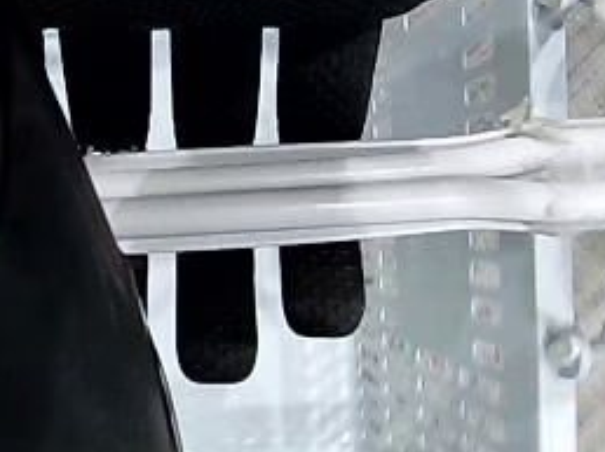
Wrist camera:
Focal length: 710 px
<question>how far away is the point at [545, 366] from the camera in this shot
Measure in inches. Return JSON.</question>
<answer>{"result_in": 10.7}</answer>
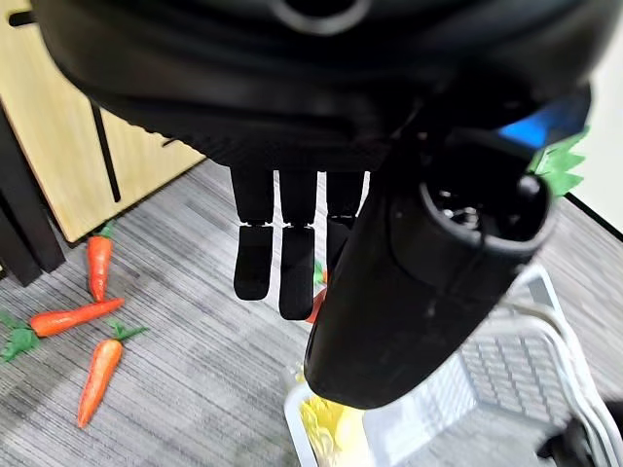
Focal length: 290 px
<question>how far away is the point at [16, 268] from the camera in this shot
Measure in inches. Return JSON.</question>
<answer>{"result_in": 20.7}</answer>
